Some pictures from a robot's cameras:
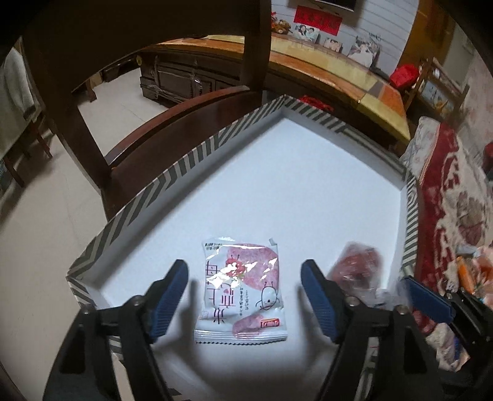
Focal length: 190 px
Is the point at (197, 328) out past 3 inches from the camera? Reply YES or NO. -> YES
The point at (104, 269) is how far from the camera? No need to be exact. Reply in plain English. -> 5 inches.
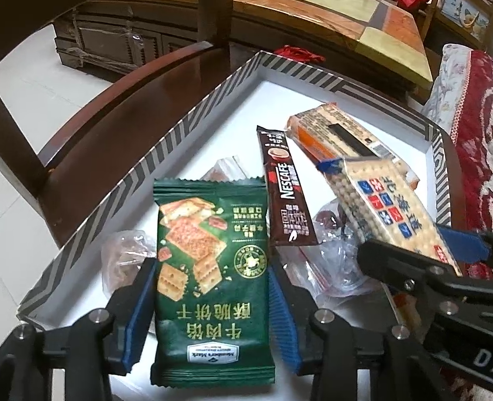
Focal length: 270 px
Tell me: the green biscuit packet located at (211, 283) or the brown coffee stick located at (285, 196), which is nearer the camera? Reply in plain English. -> The green biscuit packet is closer to the camera.
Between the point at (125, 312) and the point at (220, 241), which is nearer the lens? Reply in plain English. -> Should be the point at (125, 312).
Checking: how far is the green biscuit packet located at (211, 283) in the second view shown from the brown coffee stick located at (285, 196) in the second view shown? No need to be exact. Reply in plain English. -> They're about 3 inches apart.
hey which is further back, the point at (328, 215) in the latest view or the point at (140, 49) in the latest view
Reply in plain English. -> The point at (140, 49) in the latest view is farther.
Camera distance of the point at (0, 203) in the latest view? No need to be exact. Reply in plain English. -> 24 inches.
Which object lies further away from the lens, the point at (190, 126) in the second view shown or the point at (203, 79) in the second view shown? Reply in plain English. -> The more distant is the point at (203, 79) in the second view shown.
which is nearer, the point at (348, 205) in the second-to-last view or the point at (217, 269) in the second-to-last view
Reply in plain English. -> The point at (217, 269) in the second-to-last view.
